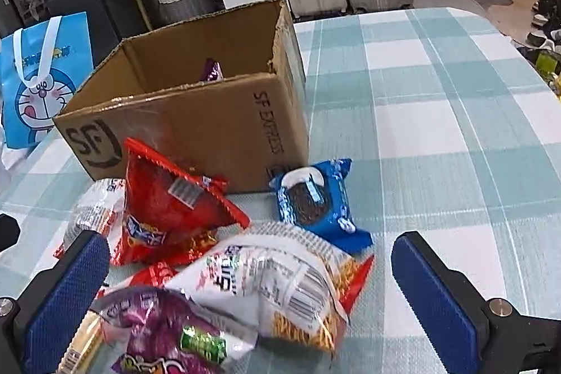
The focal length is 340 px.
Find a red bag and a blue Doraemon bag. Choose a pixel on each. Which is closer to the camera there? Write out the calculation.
Red bag: at (171, 212), depth ≈ 20.0 cm
Blue Doraemon bag: at (43, 60), depth ≈ 57.9 cm
Compare the depths: 20.0 < 57.9
Answer: red bag
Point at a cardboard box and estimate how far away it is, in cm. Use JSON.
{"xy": [239, 129], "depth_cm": 23.6}
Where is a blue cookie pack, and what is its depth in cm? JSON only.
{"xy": [311, 195], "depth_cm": 22.4}
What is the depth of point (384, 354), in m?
0.15
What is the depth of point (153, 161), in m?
0.19
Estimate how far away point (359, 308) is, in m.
0.18
